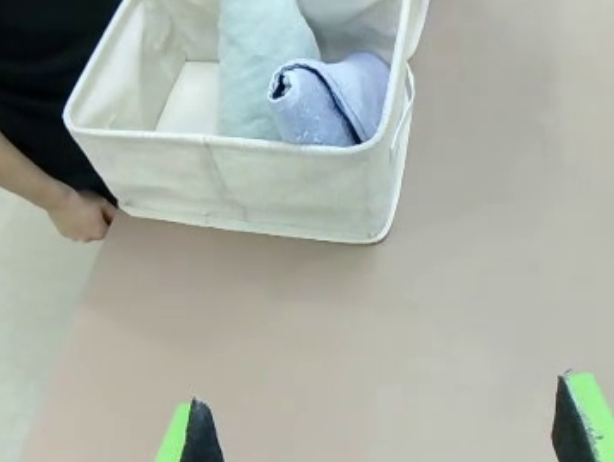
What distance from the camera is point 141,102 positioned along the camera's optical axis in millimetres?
632

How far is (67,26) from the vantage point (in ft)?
2.232

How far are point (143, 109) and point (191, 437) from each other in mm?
565

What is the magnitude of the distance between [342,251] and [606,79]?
1.177ft

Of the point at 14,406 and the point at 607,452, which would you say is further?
the point at 14,406

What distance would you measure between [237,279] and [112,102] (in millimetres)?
212

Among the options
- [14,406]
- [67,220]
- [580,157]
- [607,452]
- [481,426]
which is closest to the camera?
[607,452]

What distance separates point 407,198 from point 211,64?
289 millimetres

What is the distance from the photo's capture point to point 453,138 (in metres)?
0.613

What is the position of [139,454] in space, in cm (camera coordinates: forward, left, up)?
(50.3, 14.5, -19.3)

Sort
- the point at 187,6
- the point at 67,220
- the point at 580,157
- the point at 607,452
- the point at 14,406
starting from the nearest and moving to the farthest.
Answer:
1. the point at 607,452
2. the point at 580,157
3. the point at 187,6
4. the point at 67,220
5. the point at 14,406

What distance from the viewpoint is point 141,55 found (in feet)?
2.028

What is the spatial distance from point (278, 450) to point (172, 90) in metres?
0.417

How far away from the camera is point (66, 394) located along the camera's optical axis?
53.7 cm

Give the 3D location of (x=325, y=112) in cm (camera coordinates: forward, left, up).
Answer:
(49.4, -1.4, 9.5)

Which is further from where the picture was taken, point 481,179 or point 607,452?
point 481,179

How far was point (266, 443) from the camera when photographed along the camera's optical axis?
49.6 centimetres

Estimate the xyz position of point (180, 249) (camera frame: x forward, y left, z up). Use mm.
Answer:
(594, 122, -18)

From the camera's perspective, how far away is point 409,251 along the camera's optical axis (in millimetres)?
562

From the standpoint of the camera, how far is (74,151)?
2.618ft

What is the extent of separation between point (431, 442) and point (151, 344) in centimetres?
26.2

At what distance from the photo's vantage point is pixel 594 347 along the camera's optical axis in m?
0.493

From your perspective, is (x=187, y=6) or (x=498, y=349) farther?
(x=187, y=6)
